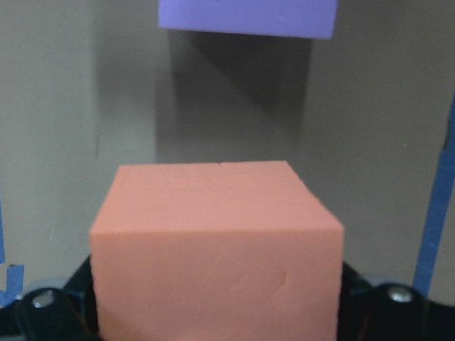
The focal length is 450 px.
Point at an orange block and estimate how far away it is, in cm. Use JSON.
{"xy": [218, 257], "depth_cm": 11.2}
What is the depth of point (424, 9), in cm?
20.7
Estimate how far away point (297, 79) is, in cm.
21.9
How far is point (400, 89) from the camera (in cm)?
21.8
